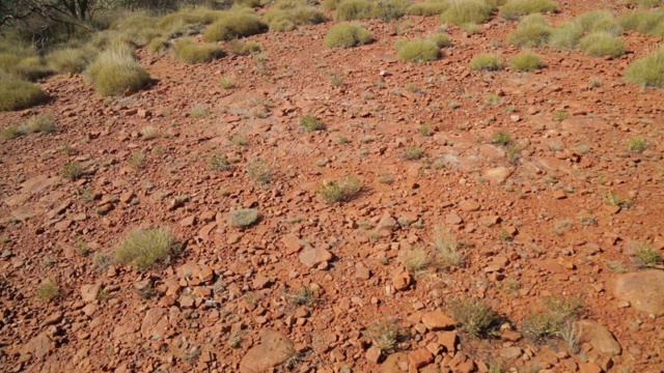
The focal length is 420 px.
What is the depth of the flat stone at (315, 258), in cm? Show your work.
Edges: (298, 257), (332, 257)
Actual size ≈ 32.0 cm
Apparent size = 332 - 298 = 34 px
Distance from the camera = focal length · actual size / apparent size = 420 · 32.0 / 34 = 395.3 cm
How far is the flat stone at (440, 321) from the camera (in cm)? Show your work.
Edges: (421, 321), (452, 318)
Actual size ≈ 23.9 cm
Apparent size = √((452 - 421)² + (321 - 318)²) = 31 px
Distance from the camera = focal length · actual size / apparent size = 420 · 23.9 / 31 = 323.8 cm
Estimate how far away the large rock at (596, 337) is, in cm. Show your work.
Edges: (577, 323), (621, 352)
Actual size ≈ 36.7 cm
Apparent size = √((621 - 577)² + (352 - 323)²) = 53 px
Distance from the camera = focal length · actual size / apparent size = 420 · 36.7 / 53 = 290.8 cm
